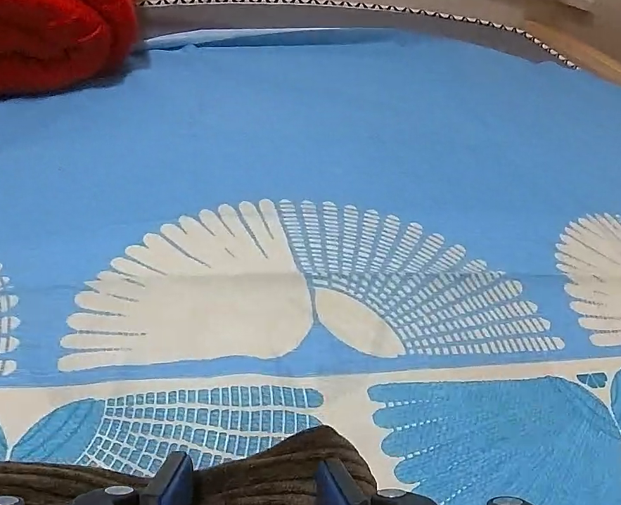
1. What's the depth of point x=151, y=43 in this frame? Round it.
approx. 75 cm
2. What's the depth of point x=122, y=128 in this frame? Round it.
approx. 50 cm
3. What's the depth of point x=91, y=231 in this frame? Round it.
approx. 35 cm
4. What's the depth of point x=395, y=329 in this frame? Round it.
approx. 29 cm
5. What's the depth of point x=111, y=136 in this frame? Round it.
approx. 48 cm
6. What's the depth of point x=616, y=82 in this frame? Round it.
approx. 89 cm
